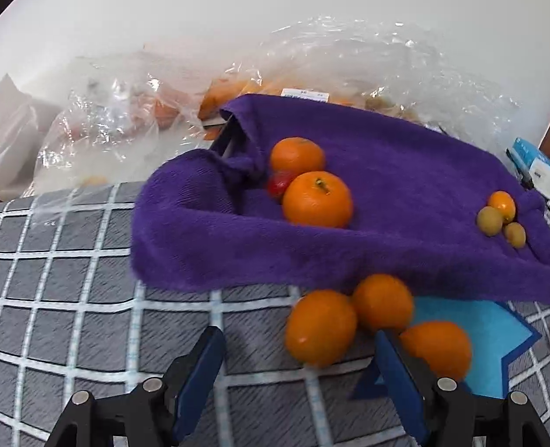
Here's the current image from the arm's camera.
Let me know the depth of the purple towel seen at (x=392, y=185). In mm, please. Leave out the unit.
219
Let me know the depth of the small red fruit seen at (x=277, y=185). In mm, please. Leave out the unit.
177
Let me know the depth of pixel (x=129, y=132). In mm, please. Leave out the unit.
211
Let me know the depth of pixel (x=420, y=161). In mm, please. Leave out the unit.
267
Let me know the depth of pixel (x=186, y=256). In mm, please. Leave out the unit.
126
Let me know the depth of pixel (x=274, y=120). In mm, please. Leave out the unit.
266
